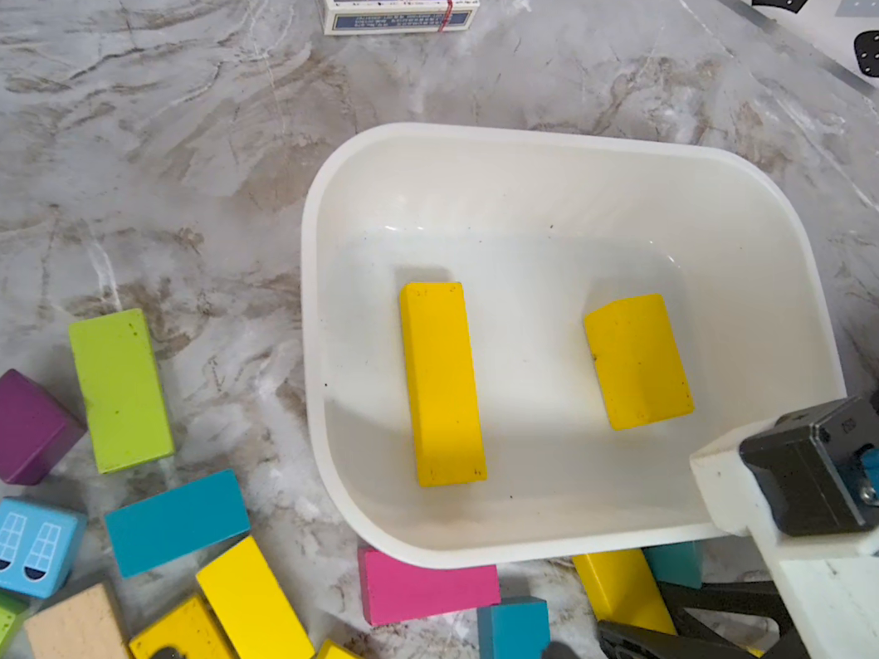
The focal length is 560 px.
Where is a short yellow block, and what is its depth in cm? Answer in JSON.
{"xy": [250, 603], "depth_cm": 21.5}
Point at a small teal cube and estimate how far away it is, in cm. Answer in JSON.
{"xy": [28, 552], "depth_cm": 20.5}
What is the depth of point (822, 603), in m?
0.16
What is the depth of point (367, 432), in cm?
25.7
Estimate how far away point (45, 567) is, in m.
0.20
